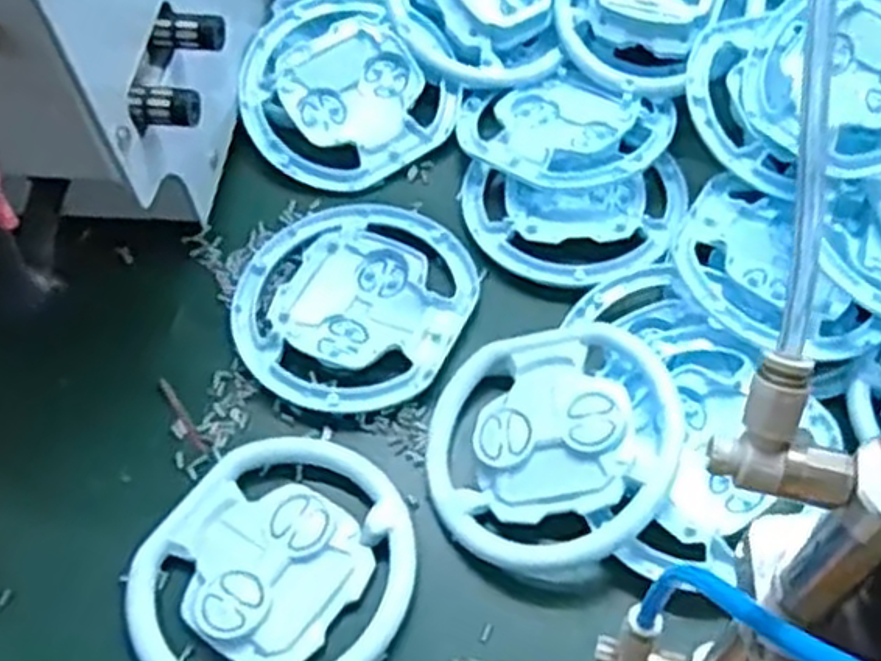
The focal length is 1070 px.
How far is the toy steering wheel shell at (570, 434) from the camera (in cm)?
42.9
